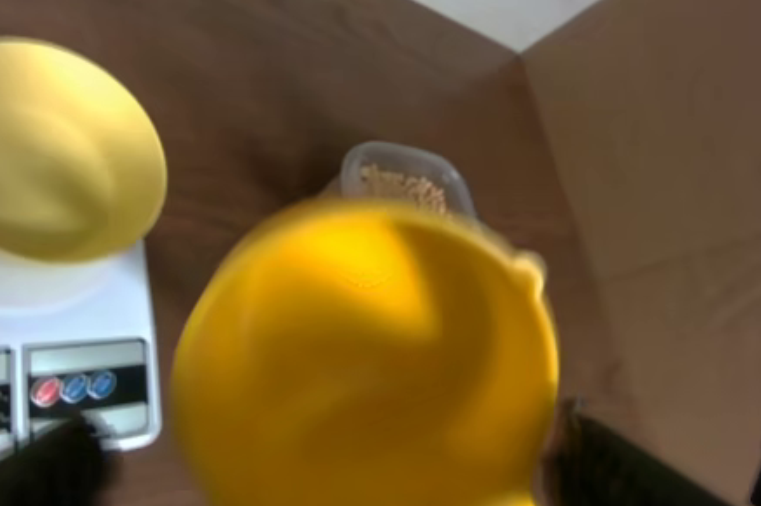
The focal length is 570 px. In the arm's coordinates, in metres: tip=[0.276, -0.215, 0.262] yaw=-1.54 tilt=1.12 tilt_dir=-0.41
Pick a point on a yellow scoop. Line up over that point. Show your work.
Yellow scoop: pixel (368, 371)
Going straight down, the gripper lands at: (255, 460)
Gap right in the image: about 0.021 m
Gap up in the image: about 0.019 m
Image right, in the arm's axes = (cos(yaw), sin(yaw)) = (cos(-1.54), sin(-1.54)) = (0.031, -1.000)
Image up, in the arm's axes = (-sin(yaw), cos(yaw)) = (1.000, 0.031)
Move = gap right * image right + gap up * image up = 0.021 * (0.031, -1.000) + 0.019 * (1.000, 0.031) = (0.020, -0.020) m
Target = tip + move = (0.276, -0.215) + (0.020, -0.020) = (0.296, -0.235) m
Length of the move = sqrt(0.020^2 + (-0.020)^2) = 0.028 m
Already lined up (within 0.02 m)? 0.028 >= 0.02, so no
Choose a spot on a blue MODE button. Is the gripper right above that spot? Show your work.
Blue MODE button: pixel (105, 379)
Going straight down, the gripper lands at: (255, 460)
Gap right in the image: about 0.049 m, after correcting for the viewing angle (in raw pixels, the point is left of the landing spot)
Gap up in the image: about 0.070 m
Image right, in the arm's axes = (cos(yaw), sin(yaw)) = (cos(-1.54), sin(-1.54)) = (0.031, -1.000)
Image up, in the arm's axes = (-sin(yaw), cos(yaw)) = (1.000, 0.031)
Move = gap right * image right + gap up * image up = 0.049 * (0.031, -1.000) + 0.070 * (1.000, 0.031) = (0.072, -0.047) m
Target = tip + move = (0.276, -0.215) + (0.072, -0.047) = (0.348, -0.262) m
Length of the move = sqrt(0.072^2 + (-0.047)^2) = 0.086 m
Lined up (within 0.02 m)? 0.086 >= 0.02, so no
